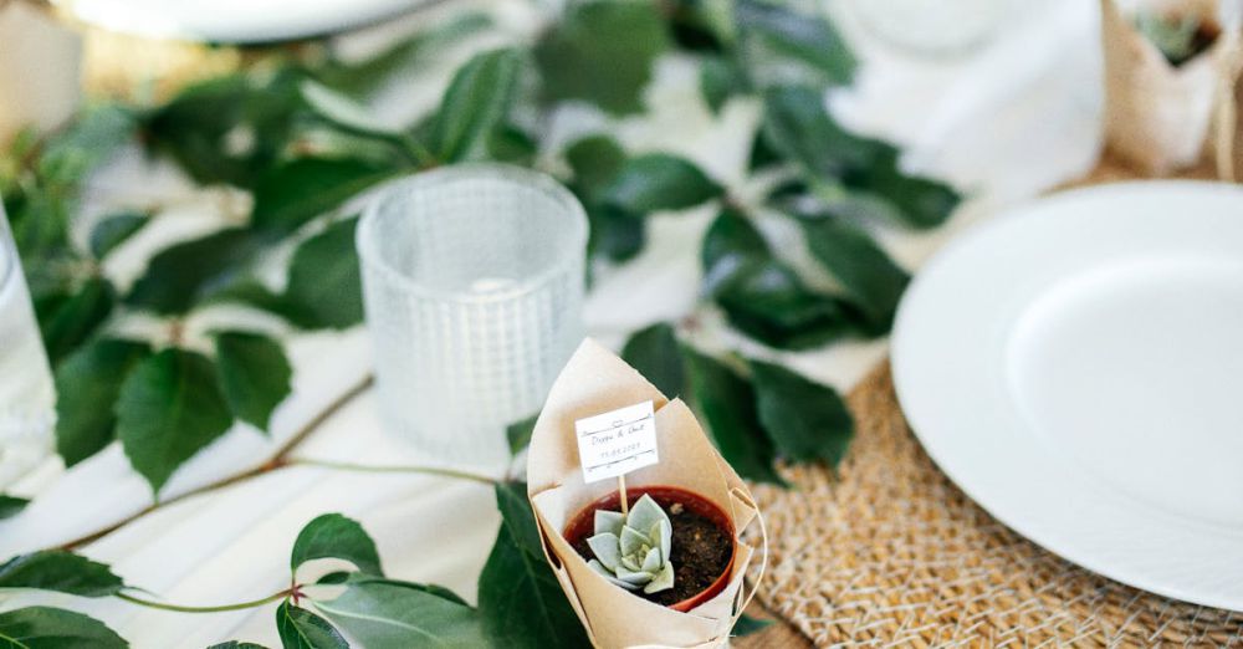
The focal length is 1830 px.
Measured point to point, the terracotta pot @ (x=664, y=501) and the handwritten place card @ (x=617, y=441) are 3 centimeters apart.
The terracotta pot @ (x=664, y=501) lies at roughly 55 centimeters from the camera.
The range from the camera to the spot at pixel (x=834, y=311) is 70 centimeters.
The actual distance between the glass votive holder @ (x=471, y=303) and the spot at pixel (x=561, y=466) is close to 8 centimeters.
